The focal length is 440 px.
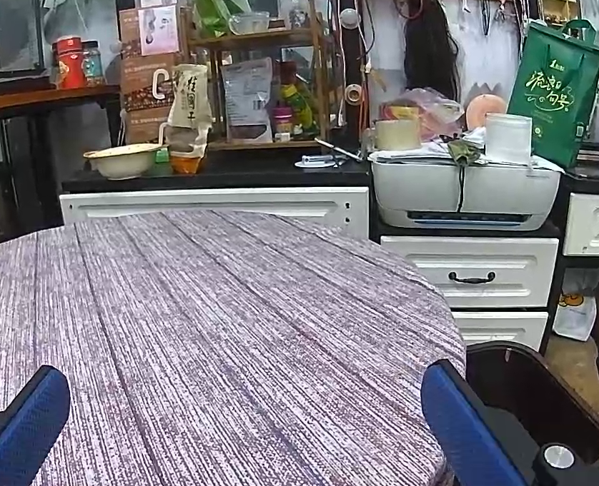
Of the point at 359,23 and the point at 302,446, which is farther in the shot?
the point at 359,23

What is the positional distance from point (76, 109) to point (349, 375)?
4.775ft

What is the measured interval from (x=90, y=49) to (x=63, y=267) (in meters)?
0.91

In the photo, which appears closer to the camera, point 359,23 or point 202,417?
point 202,417

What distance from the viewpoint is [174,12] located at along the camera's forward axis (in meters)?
1.08

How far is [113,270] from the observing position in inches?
21.50

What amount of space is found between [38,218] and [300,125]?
1.03m

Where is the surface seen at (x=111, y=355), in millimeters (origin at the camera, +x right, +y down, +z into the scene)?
(-166, 102, 357)

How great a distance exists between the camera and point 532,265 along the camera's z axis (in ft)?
2.96

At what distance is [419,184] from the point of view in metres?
0.85

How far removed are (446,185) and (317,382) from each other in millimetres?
619

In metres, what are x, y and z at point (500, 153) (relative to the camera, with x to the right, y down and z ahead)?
(0.420, -0.182, 0.833)

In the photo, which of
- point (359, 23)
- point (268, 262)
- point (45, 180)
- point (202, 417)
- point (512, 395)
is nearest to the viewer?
point (202, 417)

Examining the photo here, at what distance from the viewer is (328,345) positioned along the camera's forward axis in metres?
0.38

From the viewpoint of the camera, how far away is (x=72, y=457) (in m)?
0.24

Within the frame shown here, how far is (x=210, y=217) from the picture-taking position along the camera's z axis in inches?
29.89

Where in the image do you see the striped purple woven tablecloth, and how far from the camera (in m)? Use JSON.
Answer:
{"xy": [216, 377], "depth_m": 0.332}

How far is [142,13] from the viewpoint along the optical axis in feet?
3.56
